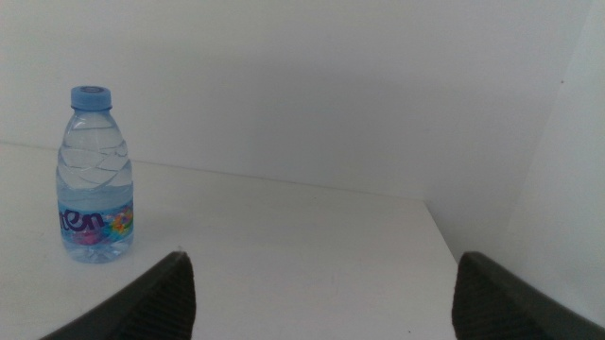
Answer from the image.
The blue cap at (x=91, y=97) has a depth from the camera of 0.37 m.
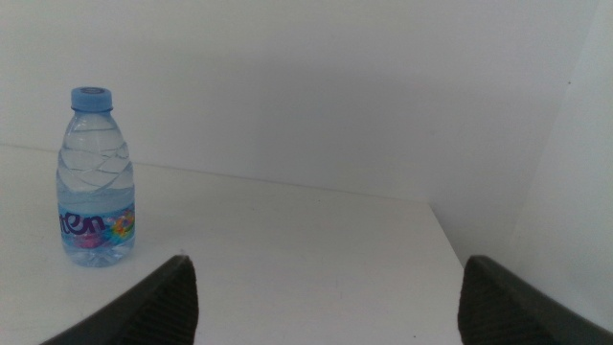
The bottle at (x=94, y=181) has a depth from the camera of 0.38 m.
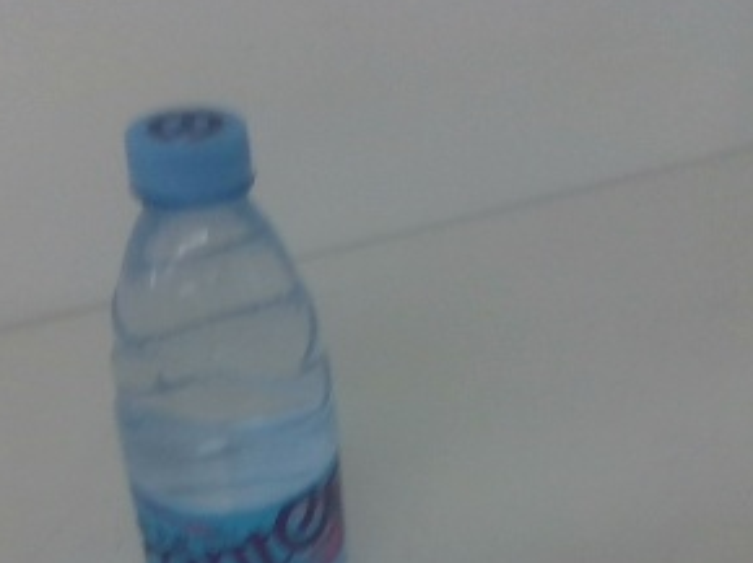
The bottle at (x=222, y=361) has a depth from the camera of 0.32 m.
